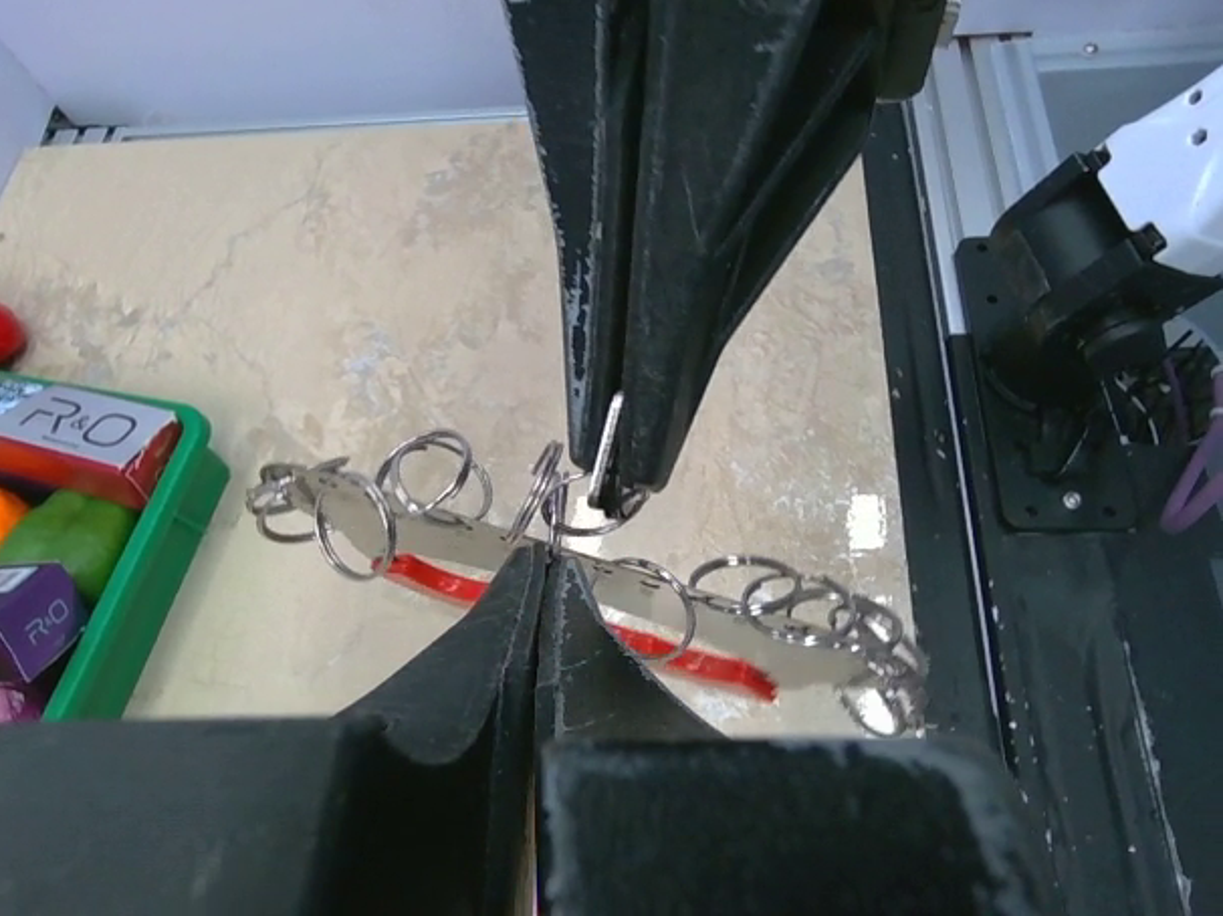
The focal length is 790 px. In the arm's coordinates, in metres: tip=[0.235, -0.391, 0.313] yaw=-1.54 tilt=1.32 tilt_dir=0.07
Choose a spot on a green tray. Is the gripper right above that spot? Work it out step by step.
Green tray: at (99, 678)
Going straight down, the gripper lands at: (653, 742)
Offset right in the image ≈ -0.296 m
Offset up in the image ≈ 0.031 m
Image right, in the arm's axes = (cos(yaw), sin(yaw)) = (cos(-1.54), sin(-1.54)) = (0.031, -1.000)
Image up, in the arm's axes = (-sin(yaw), cos(yaw)) = (1.000, 0.031)
Move = offset right · image right + offset up · image up = -0.296 · (0.031, -1.000) + 0.031 · (1.000, 0.031) = (0.022, 0.297) m
Target = tip + move = (0.235, -0.391) + (0.022, 0.297) = (0.257, -0.094) m
Length of the move = √(0.022² + 0.297²) = 0.298 m
Lined up (within 0.02 m)? 0.298 ≥ 0.02, so no
